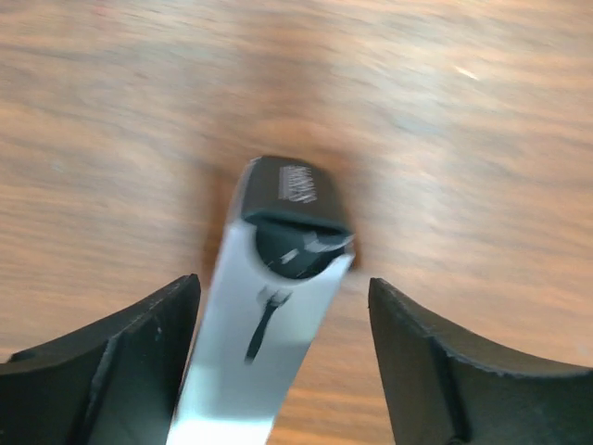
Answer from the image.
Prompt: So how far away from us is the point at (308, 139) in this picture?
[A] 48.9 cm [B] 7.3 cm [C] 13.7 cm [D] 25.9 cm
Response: C

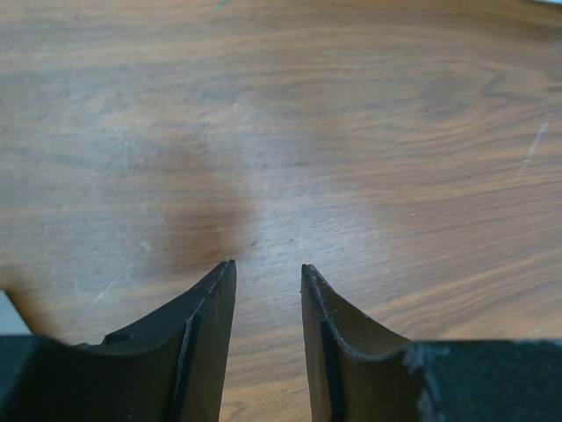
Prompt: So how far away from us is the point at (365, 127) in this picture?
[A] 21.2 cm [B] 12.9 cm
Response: A

